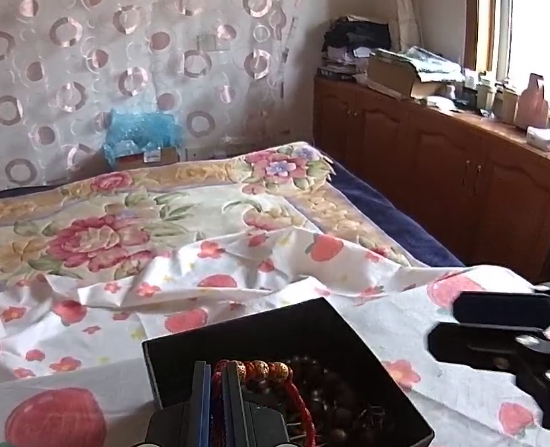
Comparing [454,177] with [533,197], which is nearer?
[533,197]

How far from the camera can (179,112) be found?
6.509 feet

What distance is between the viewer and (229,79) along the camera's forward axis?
6.550 feet

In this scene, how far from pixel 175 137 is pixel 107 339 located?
1440mm

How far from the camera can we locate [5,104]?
154.5 centimetres

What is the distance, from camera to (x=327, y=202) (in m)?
1.212

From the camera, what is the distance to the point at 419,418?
191 mm

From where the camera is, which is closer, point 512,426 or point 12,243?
point 512,426

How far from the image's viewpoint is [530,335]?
0.446ft

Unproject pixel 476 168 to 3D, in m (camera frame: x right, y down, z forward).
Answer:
(0.758, -0.221, 1.387)

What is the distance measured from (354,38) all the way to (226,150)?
91.6 centimetres

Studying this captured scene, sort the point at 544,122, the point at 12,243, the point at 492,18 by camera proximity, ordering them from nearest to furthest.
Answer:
the point at 12,243 < the point at 544,122 < the point at 492,18

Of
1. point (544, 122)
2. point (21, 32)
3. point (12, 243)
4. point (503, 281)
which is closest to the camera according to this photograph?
point (503, 281)

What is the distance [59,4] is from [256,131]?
47.72 inches

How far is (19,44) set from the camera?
146.6 cm

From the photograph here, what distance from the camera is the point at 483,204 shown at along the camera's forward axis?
4.549 ft

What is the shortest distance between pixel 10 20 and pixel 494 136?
2.034 m

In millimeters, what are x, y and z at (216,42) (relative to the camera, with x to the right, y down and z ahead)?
(-265, -915, 1888)

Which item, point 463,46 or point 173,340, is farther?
point 463,46

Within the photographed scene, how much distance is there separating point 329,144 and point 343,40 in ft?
1.937

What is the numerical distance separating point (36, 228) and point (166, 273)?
490mm

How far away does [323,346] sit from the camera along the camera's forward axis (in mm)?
273

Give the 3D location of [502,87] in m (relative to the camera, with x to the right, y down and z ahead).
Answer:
(1.015, -0.618, 1.535)
